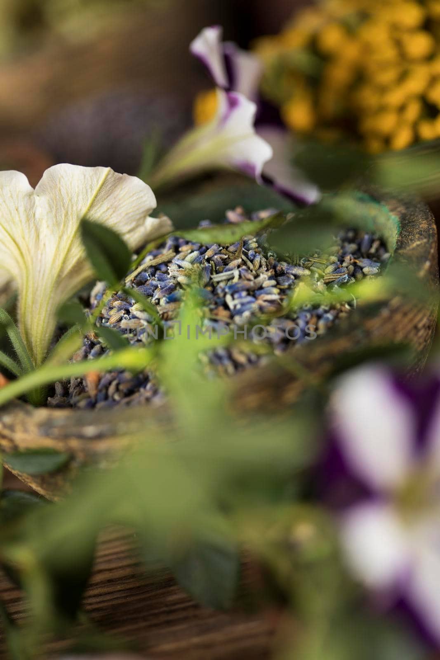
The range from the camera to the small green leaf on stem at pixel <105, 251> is 21.1 centimeters.
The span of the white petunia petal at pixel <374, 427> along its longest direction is 2.3 centimeters.
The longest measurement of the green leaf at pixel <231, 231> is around 2.7 centimeters.
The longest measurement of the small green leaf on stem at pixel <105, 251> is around 1.6 centimeters.
